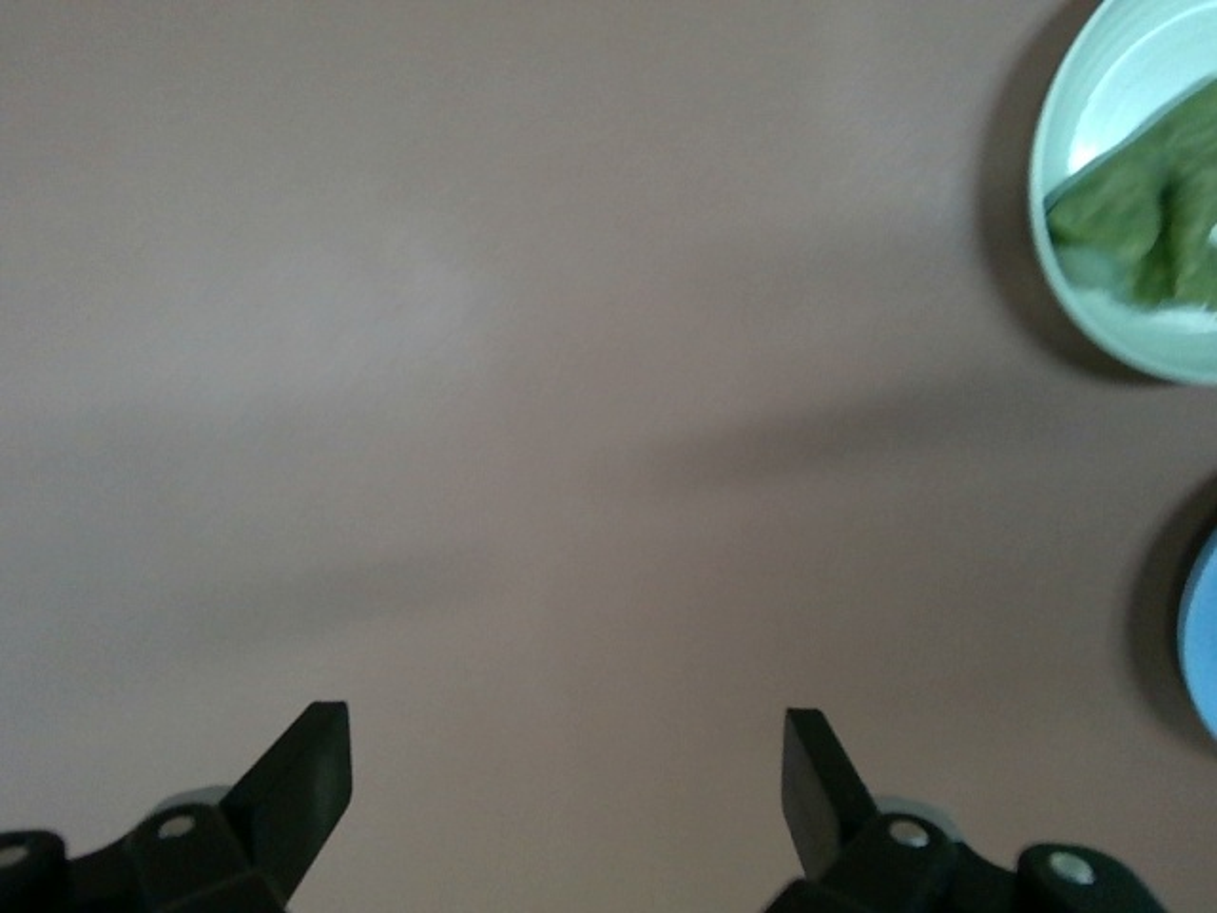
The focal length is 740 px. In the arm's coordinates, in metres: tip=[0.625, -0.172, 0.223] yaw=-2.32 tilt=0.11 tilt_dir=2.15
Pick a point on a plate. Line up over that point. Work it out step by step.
Plate: pixel (1143, 52)
Going straight down, the gripper lands at: (606, 499)
Gap right in the picture ~ 0.247 m
Gap up in the picture ~ 0.205 m
Picture right, in the arm's axes = (cos(yaw), sin(yaw)) = (cos(-2.32), sin(-2.32)) = (-0.681, -0.732)
Picture up, in the arm's axes = (-sin(yaw), cos(yaw)) = (0.732, -0.681)
Move = gap right * picture right + gap up * picture up = 0.247 * (-0.681, -0.732) + 0.205 * (0.732, -0.681) = (-0.018, -0.320) m
New position = tip + move = (0.625, -0.172) + (-0.018, -0.320) = (0.607, -0.492) m
Length of the move = sqrt((-0.018)**2 + (-0.320)**2) = 0.321 m
Lined up before the move (within 0.02 m)? 0.321 >= 0.02, so no
